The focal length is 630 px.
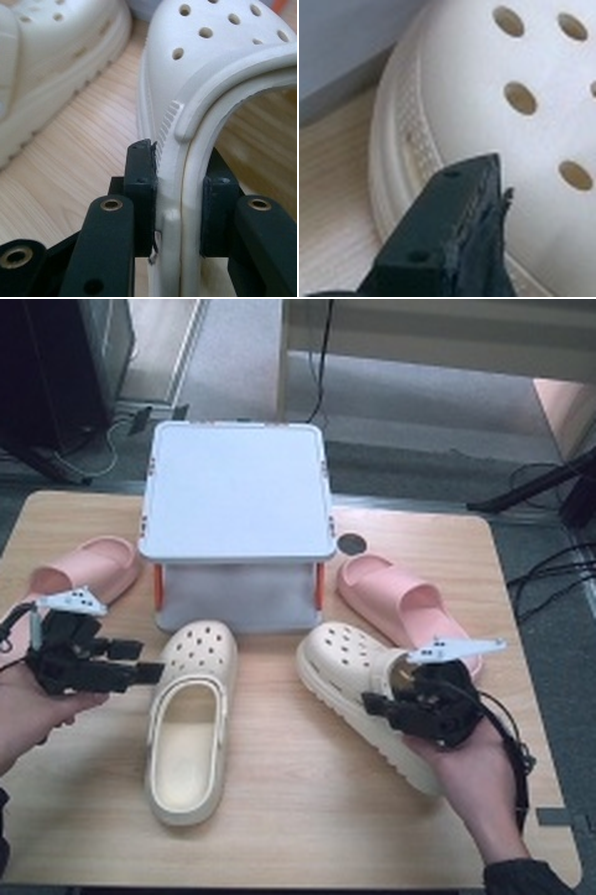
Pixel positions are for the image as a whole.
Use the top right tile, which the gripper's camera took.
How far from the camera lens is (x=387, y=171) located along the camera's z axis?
18.1 centimetres

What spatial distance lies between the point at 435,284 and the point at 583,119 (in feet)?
0.298

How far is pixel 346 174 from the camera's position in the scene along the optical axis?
0.689 ft

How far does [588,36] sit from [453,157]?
0.050 metres

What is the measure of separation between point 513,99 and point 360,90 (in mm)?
78

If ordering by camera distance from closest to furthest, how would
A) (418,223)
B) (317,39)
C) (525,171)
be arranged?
(418,223)
(525,171)
(317,39)

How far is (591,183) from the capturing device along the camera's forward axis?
146 millimetres

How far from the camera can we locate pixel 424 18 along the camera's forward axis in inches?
7.24

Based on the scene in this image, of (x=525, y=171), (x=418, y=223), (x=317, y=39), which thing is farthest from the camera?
(x=317, y=39)

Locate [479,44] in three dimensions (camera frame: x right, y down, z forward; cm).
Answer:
(0.9, -2.6, 16.5)

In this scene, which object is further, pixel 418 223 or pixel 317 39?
pixel 317 39

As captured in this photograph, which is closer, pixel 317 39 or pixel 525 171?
pixel 525 171

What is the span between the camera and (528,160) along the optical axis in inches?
5.98

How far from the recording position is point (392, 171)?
0.586 feet

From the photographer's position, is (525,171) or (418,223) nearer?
(418,223)

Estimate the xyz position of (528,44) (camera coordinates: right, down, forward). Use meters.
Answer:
(0.021, -0.027, 0.166)

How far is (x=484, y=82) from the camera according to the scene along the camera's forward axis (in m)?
0.160

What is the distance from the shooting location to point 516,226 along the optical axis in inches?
5.89

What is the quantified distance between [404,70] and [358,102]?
0.047m

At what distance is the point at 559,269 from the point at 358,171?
0.088m

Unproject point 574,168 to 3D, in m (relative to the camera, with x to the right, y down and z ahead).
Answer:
(0.030, 0.005, 0.149)

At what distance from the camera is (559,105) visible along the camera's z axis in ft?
0.514

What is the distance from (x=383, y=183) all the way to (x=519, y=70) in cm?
5.1
